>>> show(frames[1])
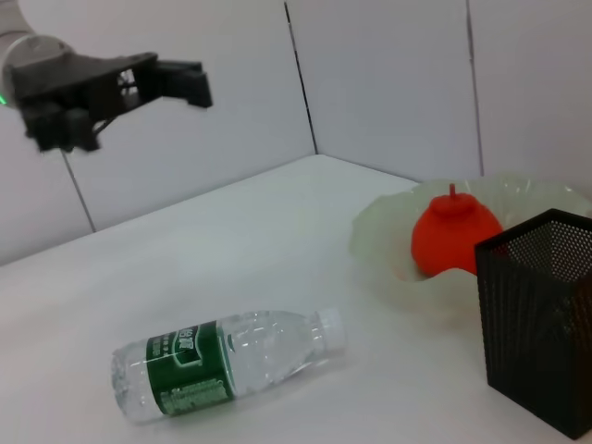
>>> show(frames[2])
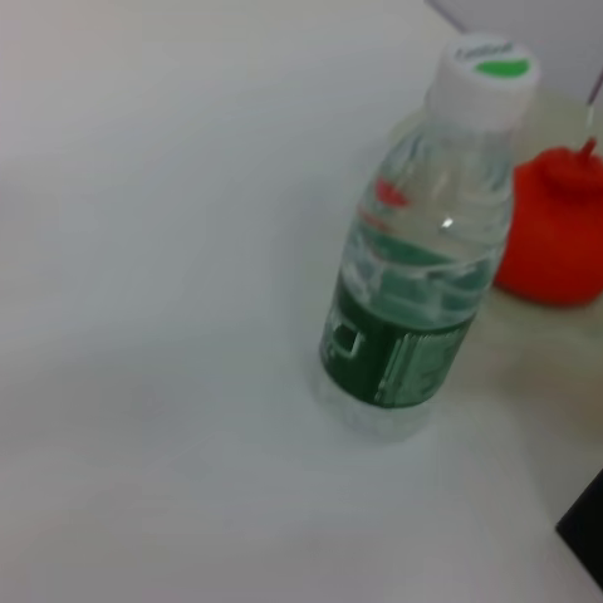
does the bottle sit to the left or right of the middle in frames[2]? Right.
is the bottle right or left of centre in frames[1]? Left.
